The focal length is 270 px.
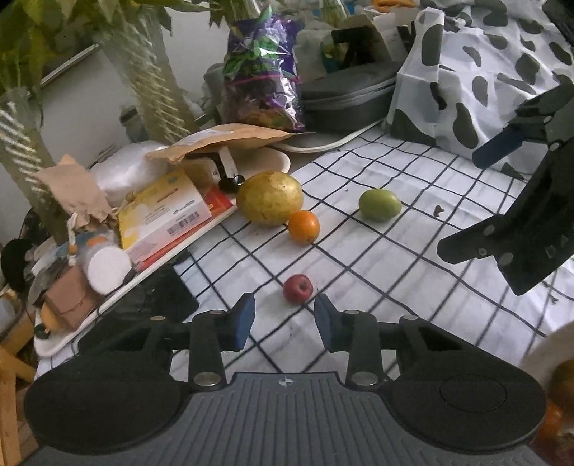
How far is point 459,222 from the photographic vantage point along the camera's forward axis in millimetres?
208

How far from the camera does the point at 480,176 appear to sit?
0.242m

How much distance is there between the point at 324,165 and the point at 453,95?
8.09 inches

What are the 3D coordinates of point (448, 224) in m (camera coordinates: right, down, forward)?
(0.149, -0.013, 0.210)

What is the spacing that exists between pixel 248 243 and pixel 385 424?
0.749ft

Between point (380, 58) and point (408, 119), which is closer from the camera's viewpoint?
point (408, 119)

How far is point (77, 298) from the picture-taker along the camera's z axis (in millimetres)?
215

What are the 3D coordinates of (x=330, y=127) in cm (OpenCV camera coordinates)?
(6.4, -15.7, 35.0)

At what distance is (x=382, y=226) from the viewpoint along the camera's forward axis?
0.763 feet

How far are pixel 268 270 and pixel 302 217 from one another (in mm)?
55

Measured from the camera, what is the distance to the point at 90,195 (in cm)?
26.7

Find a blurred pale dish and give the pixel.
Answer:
(549, 354)

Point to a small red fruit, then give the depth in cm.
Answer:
(297, 288), 19.3 cm

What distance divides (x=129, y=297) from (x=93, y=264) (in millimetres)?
52

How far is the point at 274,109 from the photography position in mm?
341

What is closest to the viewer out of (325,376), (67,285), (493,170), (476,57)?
(325,376)

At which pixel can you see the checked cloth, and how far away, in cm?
(394, 272), 19.6 cm

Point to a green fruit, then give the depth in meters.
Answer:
(379, 205), 0.226 meters

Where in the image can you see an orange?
(304, 226)

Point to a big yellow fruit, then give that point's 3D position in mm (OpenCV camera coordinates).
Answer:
[269, 197], at (-14, -37, 239)

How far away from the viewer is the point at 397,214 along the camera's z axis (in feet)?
0.776

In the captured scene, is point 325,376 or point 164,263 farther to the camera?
point 164,263

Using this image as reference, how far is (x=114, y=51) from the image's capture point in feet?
0.816
